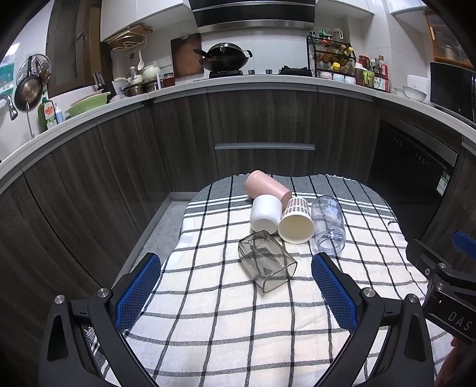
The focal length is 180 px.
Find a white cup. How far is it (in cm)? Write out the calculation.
Pixel: (265, 214)
Opposite edges: (250, 211), (281, 216)
Size in the image = sqrt((281 - 250)^2 + (216 - 211)^2) = 31 px
True size: about 6.3 cm
Distance from the camera = focal length * true size / size in the image = 180 * 6.3 / 31 = 36.6 cm
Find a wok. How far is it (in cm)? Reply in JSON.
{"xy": [228, 57], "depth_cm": 83.7}
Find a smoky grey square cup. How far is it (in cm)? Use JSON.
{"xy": [266, 263], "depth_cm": 26.5}
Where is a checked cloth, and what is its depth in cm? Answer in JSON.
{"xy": [238, 310], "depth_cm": 25.3}
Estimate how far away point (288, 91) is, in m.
0.789
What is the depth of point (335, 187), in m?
0.506
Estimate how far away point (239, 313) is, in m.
0.249
